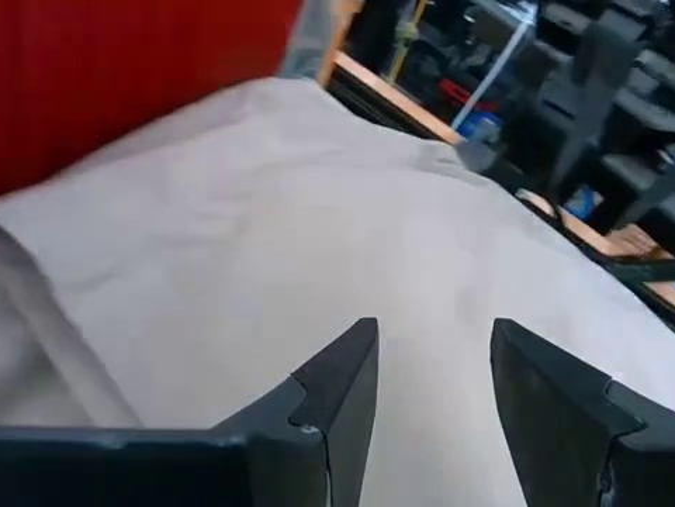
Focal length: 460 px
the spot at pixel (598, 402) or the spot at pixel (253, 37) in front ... The spot at pixel (598, 402).
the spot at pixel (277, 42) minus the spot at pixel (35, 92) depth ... 5.9 inches.
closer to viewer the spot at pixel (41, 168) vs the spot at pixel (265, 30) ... The spot at pixel (41, 168).
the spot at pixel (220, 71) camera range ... 11.9 inches.
